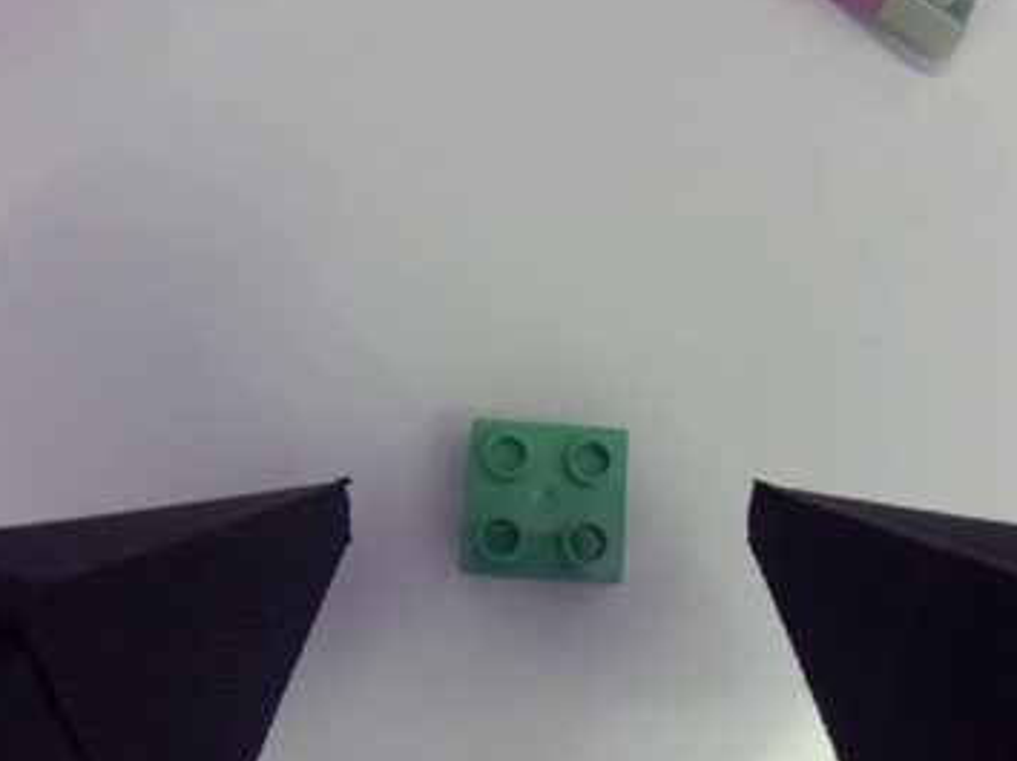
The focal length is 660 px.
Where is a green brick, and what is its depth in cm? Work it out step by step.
Position in the image: (544, 501)
Edge pixels: (464, 496), (624, 506)
Span in the image = sqrt((624 - 464)**2 + (506 - 496)**2) = 160 px
Real span ~ 3.1 cm
Distance = focal length * real span / span in the image = 660 * 3.1 / 160 = 12.8 cm
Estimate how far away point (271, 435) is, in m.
0.145
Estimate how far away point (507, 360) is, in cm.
15.5
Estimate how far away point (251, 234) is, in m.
0.165
